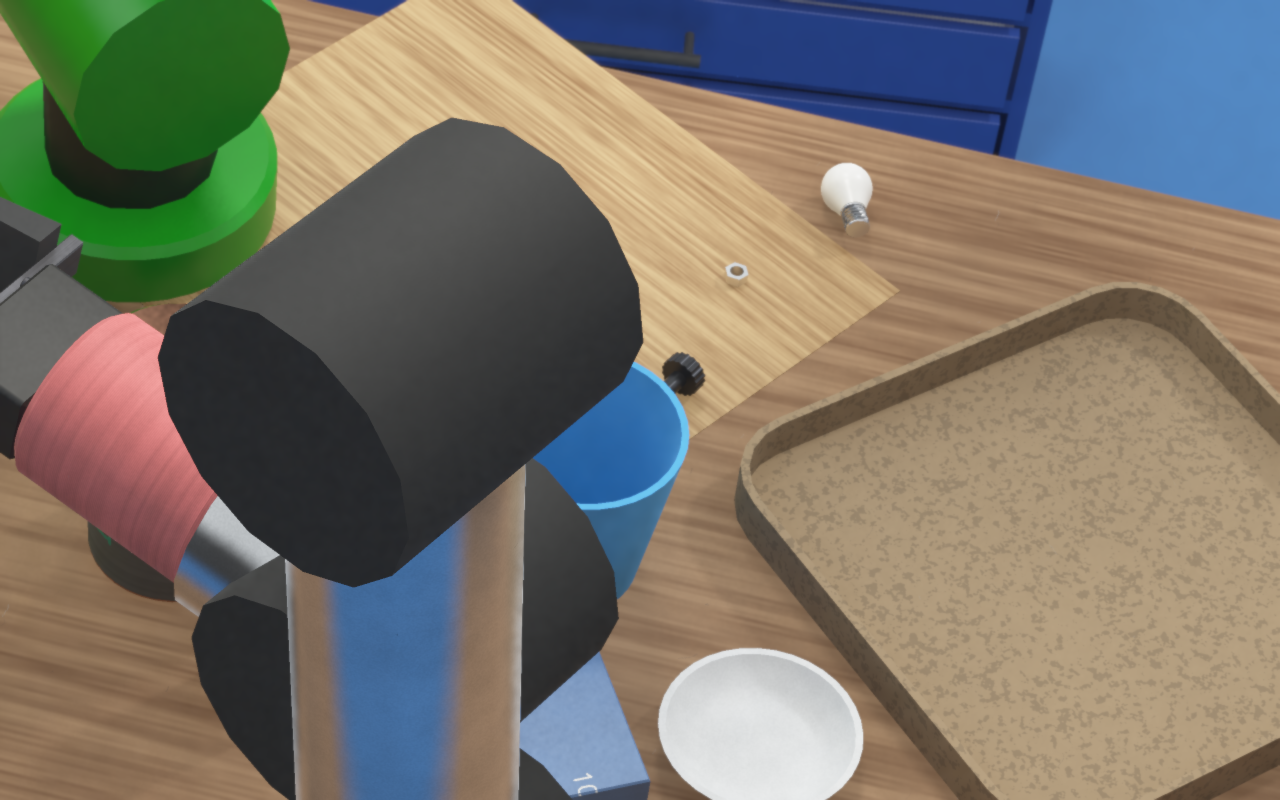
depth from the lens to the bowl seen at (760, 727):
1.52 metres
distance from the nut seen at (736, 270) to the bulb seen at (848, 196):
0.06 metres
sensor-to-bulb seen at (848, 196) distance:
1.72 metres
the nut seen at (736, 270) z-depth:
1.70 metres
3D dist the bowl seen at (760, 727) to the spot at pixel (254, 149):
0.37 metres
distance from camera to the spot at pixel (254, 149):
1.68 metres
